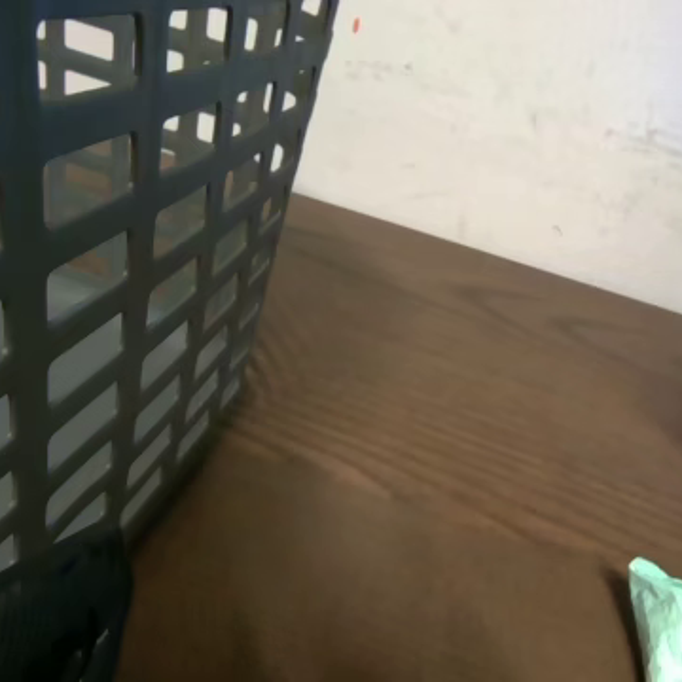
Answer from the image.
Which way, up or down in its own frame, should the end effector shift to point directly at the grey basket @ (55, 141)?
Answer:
Up.
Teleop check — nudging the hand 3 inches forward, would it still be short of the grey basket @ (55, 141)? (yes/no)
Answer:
No.
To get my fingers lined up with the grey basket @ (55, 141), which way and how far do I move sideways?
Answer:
Left by 65 millimetres.
